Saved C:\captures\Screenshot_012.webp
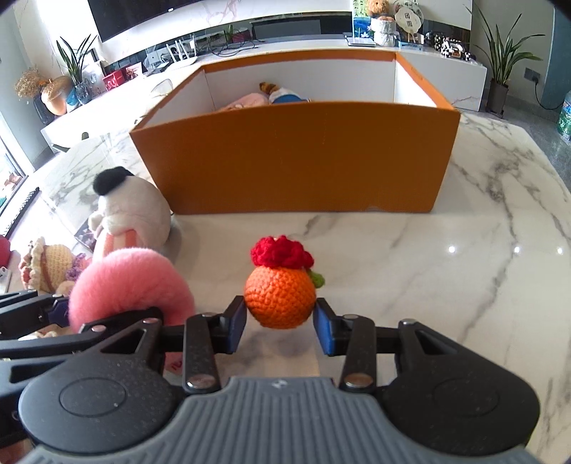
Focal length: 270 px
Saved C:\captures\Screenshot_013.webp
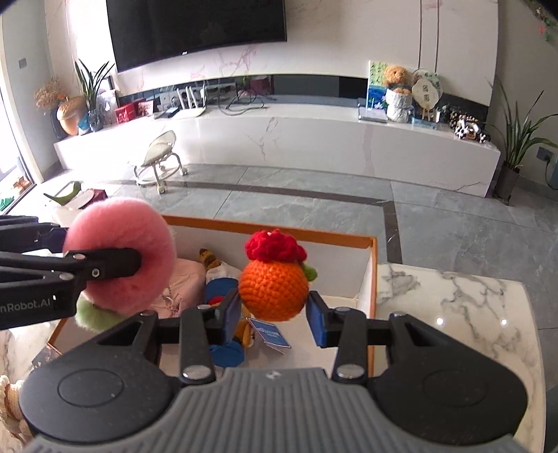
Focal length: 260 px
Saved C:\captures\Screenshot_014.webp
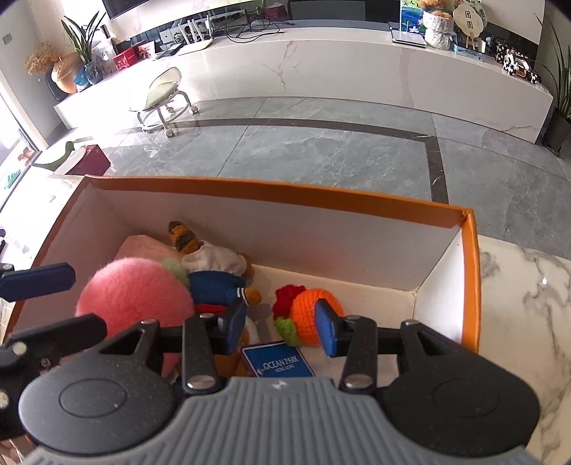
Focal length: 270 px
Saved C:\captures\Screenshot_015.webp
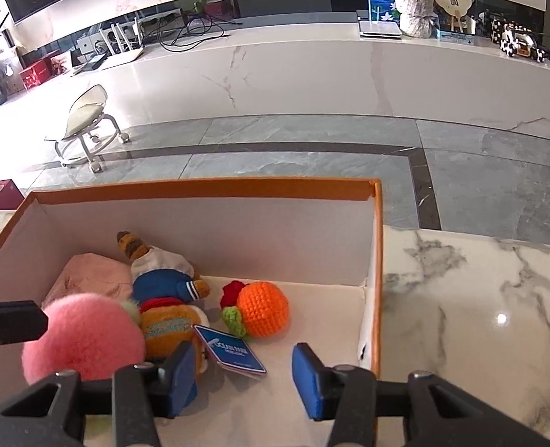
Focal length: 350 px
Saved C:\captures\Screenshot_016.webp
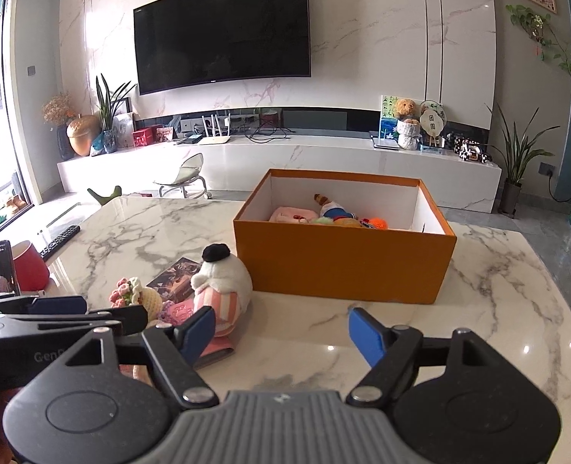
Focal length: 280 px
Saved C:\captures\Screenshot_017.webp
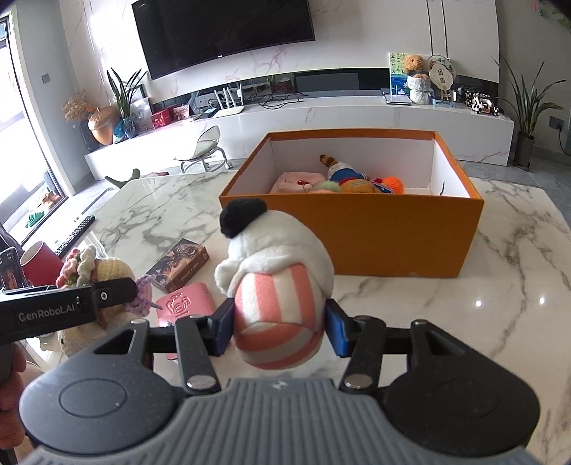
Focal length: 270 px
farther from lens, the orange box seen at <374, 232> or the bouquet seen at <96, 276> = The orange box
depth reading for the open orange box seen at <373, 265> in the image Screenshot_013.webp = 237 millimetres
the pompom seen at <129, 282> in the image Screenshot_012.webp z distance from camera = 123 millimetres
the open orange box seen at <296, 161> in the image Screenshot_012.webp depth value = 222 millimetres
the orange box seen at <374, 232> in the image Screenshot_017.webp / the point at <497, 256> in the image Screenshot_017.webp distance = 217 millimetres
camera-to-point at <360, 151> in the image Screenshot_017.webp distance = 421 millimetres
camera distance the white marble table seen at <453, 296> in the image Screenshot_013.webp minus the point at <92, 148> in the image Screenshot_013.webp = -1294 millimetres
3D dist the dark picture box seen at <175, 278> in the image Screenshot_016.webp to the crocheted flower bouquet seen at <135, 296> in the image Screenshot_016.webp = 121 millimetres
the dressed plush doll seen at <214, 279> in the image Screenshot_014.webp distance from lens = 182 millimetres
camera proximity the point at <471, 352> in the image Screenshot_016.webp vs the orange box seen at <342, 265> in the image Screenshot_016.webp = The point at <471, 352> in the image Screenshot_016.webp
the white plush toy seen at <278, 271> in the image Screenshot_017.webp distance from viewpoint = 124 millimetres
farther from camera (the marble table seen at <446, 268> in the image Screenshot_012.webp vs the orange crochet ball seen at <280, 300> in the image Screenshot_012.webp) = The marble table
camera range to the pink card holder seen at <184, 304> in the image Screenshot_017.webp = 312 millimetres
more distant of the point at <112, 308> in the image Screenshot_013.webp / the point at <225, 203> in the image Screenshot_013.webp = The point at <225, 203> in the image Screenshot_013.webp
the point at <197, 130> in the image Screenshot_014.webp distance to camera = 1131 millimetres
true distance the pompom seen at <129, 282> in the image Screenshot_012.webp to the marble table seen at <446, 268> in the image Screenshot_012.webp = 246 millimetres
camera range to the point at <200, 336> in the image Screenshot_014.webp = 82 millimetres
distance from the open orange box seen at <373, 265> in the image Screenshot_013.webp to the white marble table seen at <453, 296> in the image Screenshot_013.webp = 196 millimetres
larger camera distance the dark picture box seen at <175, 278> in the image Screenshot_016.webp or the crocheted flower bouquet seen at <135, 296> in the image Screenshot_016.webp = The dark picture box
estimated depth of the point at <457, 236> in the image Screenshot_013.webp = 948 millimetres
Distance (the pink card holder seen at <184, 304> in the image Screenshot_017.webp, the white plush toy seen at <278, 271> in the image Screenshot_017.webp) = 231 millimetres
